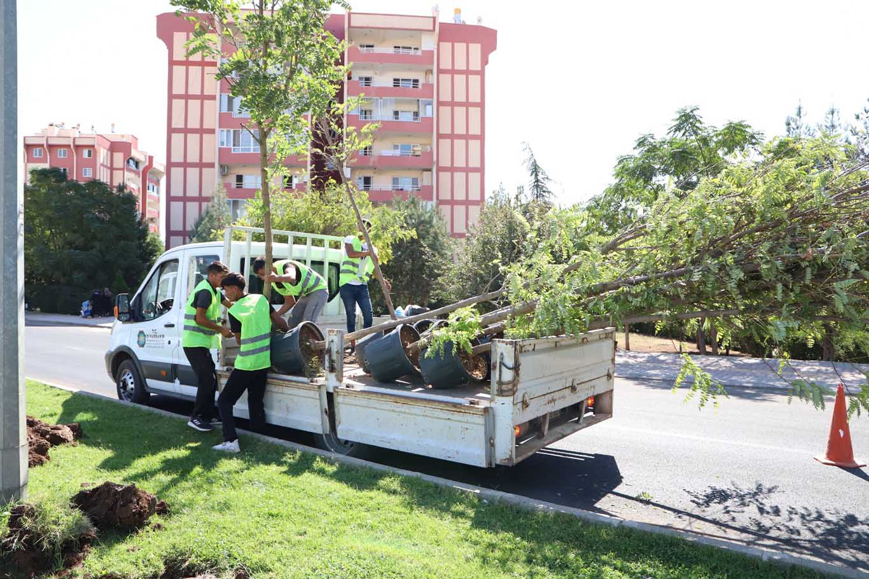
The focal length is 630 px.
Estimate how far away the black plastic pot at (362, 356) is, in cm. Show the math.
Endpoints: (379, 332), (365, 372)
Actual size ≈ 42.6 cm
Size in the image = √((379 − 365)² + (372 − 332)²) = 42 px
Distance = focal length × actual size / size in the image = 630 × 42.6 / 42 = 639.0 cm
